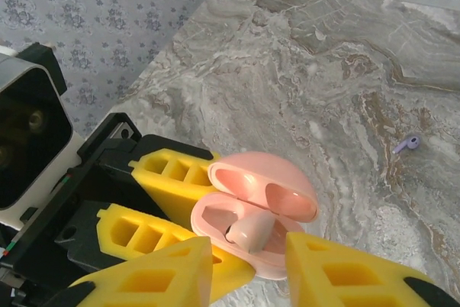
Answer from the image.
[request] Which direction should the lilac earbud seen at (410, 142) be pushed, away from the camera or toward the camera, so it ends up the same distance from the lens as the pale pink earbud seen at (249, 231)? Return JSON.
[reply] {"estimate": "toward the camera"}
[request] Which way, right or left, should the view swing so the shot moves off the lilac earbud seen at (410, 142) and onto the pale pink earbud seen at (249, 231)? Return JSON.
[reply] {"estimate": "left"}
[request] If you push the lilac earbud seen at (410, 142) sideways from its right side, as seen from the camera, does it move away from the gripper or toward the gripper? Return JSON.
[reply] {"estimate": "toward the gripper"}
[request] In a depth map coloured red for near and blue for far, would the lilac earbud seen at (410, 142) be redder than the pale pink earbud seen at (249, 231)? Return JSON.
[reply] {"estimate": "no"}
